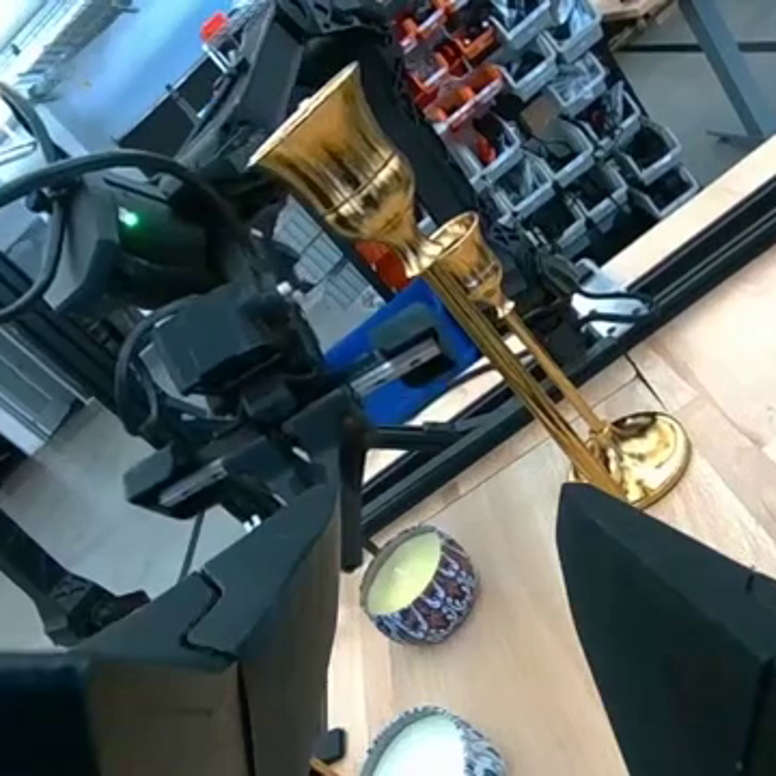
camera image wise should i go up or down to be aiming at the tall gold candle stick holder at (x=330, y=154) Head up to aim at the tall gold candle stick holder.
how much further forward from the gripper tips to the yellow candle at (x=404, y=578)
In millimeters, please. 216 mm along the approach axis.
Which vertical adjustment, up or down in the camera picture, aims the jaws straight at the yellow candle at (x=404, y=578)? Down, in the camera frame.
How far away along the pointing direction is the tall gold candle stick holder from the gripper fingertips in millimeters? It's 63 mm.
Estimate how far the tall gold candle stick holder sits to the left or right of the gripper tips. In millimeters, please. It comes to 21 mm left.
